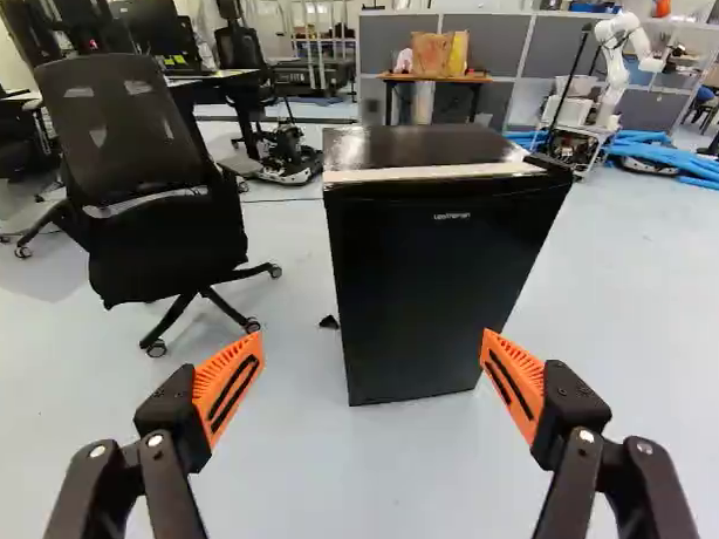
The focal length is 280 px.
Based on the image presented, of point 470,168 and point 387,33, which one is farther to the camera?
point 387,33

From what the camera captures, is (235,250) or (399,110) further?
(399,110)

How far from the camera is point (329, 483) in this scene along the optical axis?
788mm

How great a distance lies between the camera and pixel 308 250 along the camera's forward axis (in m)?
1.707

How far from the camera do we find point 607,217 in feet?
6.196

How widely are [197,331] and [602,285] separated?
198.0 centimetres

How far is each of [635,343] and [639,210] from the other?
1.488m

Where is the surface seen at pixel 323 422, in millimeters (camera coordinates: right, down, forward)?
(-119, 512, 922)

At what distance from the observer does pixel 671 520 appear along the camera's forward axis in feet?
0.227

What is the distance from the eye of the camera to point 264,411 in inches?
37.72

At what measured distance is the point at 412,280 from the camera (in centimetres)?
60.4

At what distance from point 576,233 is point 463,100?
77.91 inches

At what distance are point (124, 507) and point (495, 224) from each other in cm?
58.5

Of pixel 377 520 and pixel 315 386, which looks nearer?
pixel 377 520

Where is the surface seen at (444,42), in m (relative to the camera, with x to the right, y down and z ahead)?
(0.702, -1.870, 2.306)

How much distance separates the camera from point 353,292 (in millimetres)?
611

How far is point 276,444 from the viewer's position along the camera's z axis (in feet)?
2.877

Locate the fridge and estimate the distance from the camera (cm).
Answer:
(444, 271), 59.5 cm
